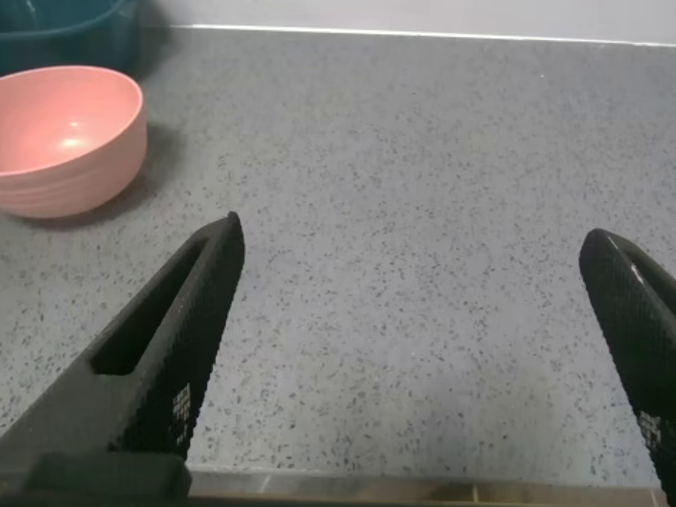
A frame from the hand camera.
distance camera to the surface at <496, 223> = 35.7cm
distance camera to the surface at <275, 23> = 62.1cm
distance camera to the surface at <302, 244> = 34.9cm
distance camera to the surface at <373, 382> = 26.8cm
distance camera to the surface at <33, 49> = 43.9cm
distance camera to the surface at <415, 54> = 57.3cm
